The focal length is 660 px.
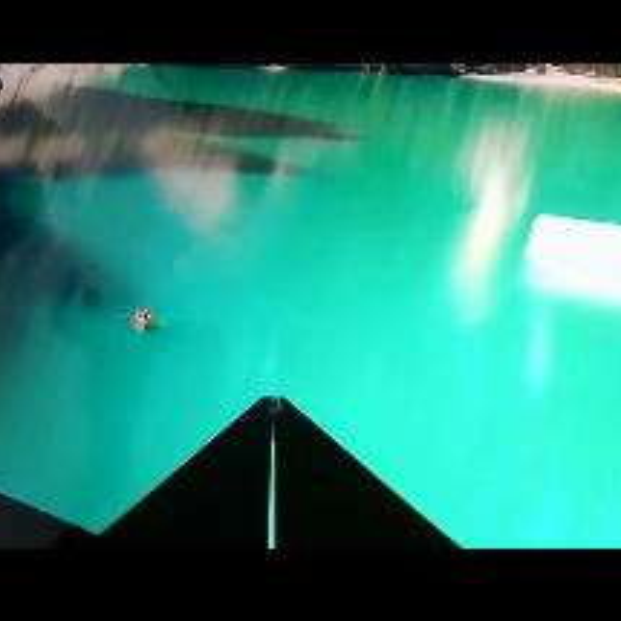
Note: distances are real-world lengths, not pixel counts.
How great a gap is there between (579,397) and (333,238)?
17.5 cm

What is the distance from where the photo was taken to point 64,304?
48.8cm

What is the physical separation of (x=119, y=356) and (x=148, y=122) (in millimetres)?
191

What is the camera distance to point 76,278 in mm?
493

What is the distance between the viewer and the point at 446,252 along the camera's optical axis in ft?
1.336

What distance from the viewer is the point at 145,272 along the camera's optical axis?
0.474 m

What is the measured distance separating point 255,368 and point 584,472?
0.197m

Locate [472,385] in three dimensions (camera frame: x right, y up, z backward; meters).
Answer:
(0.091, -0.042, -0.377)

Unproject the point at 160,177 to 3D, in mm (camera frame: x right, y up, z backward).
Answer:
(-113, 100, -499)

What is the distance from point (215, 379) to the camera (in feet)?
1.405

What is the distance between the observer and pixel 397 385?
1.279 ft

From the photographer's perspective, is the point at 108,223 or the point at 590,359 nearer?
the point at 590,359

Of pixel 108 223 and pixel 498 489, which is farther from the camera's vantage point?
pixel 108 223

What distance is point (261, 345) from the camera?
426 mm

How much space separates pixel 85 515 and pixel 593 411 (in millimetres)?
316

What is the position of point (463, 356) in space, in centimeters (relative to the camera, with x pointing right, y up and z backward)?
(8.7, -2.7, -38.3)

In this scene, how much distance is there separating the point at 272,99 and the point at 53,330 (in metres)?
0.235

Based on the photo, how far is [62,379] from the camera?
0.467m

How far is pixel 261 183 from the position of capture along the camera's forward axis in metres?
0.468

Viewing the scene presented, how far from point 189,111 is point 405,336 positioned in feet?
0.827
